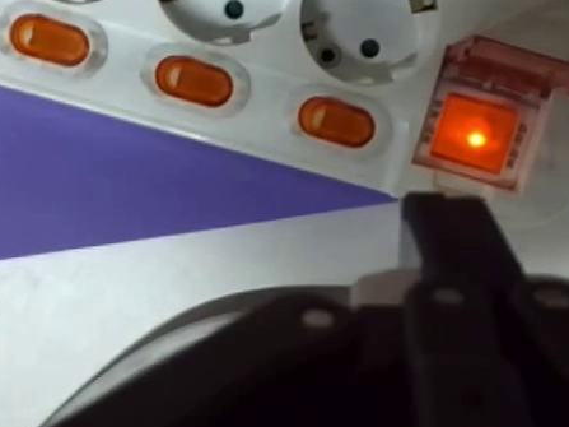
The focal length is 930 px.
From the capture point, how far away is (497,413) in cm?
9.7

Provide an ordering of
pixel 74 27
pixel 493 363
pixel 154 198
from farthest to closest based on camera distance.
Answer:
pixel 154 198 → pixel 74 27 → pixel 493 363

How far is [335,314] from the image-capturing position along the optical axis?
0.402 feet

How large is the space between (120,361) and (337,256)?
0.080 m

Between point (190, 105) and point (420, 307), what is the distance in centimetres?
14.9

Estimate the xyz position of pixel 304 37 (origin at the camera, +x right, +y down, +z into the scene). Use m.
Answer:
(0.006, -0.053, 0.276)

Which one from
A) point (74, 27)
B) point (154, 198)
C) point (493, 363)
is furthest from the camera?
point (154, 198)

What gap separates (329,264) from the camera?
0.314 metres

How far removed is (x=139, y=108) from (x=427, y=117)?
0.082 m

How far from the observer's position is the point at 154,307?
315 millimetres

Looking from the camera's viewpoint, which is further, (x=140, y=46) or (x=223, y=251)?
(x=223, y=251)

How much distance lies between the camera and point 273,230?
31.0 cm

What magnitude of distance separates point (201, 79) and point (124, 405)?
0.168 meters

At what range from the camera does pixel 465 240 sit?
149 millimetres

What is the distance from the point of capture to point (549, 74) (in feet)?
0.846

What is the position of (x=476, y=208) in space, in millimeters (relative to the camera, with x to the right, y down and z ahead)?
(33, -1, 162)

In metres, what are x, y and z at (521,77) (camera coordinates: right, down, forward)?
(0.067, -0.039, 0.263)

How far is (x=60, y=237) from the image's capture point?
0.308 meters

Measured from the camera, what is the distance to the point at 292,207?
0.309 metres

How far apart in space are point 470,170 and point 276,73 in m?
0.063

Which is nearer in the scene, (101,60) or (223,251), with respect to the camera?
(101,60)

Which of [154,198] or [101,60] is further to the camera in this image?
[154,198]

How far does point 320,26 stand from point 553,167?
7.9cm
